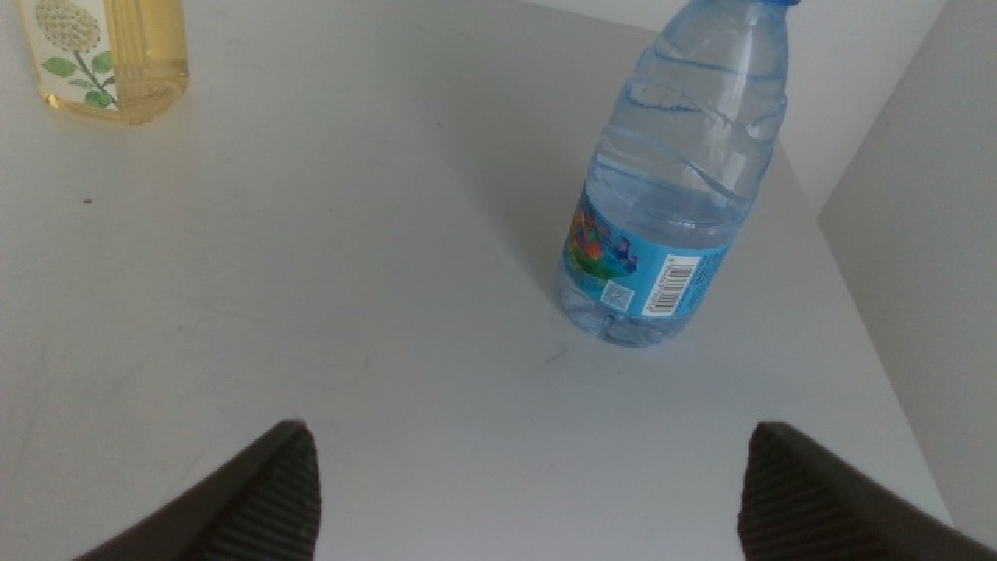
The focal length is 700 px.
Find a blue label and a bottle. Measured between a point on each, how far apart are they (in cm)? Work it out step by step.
Blue label: pixel (645, 278), depth: about 27.3 cm
Bottle: pixel (687, 141), depth: about 24.9 cm
Gap across the image: about 4.9 cm
Depth gap = 27.3 - 24.9 = 2.4 cm
Total distance = sqrt(gap across the image^2 + depth gap^2) = sqrt(4.9^2 + 2.4^2) = 5.5 cm
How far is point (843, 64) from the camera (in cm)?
59.3
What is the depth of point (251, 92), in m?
0.397
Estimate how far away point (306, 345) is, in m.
0.273
